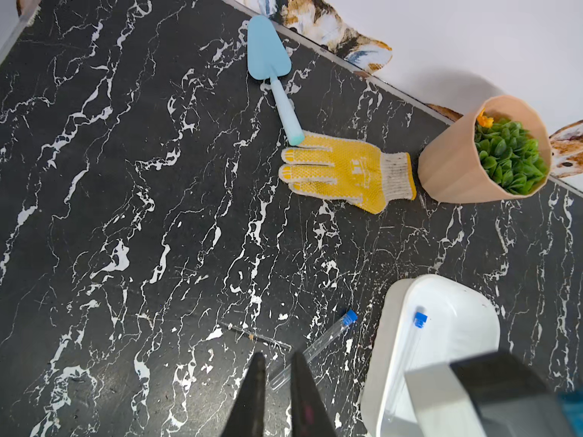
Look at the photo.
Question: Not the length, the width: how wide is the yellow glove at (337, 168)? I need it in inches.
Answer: roughly 4.0 in

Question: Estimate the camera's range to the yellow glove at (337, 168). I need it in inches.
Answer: Roughly 16.0 in.

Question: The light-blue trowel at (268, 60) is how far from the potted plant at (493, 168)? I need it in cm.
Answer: Close to 35.3 cm.

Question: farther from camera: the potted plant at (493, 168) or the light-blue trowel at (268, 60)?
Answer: It's the light-blue trowel.

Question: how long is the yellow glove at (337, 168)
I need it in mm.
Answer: Around 236 mm, longest side.

